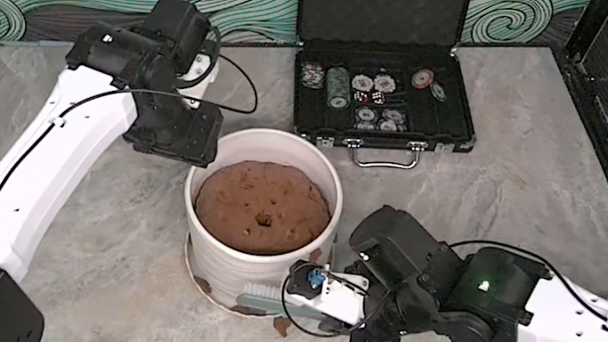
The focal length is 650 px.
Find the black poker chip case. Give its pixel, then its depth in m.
(382, 25), 1.165 m
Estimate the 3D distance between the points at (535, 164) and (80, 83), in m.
0.820
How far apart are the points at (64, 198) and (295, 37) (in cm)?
72.7
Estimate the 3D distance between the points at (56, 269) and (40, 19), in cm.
49.8
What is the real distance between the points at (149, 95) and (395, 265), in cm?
27.8
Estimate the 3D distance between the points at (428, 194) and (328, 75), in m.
0.270
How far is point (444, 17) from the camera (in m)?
1.147
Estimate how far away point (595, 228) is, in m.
0.993
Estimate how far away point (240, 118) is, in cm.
113.3
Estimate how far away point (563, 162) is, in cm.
107.3
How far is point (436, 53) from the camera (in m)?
1.178
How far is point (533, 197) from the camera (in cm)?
102.5
